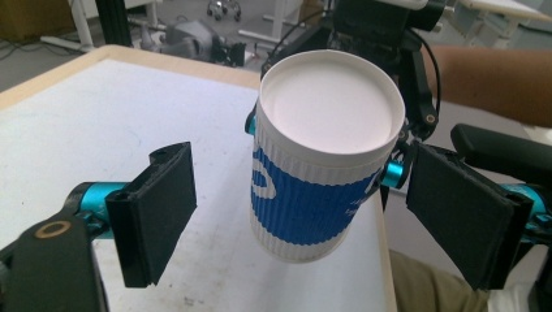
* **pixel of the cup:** x=323, y=163
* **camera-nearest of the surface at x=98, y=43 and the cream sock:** cream sock not found
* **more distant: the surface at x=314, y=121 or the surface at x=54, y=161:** the surface at x=54, y=161
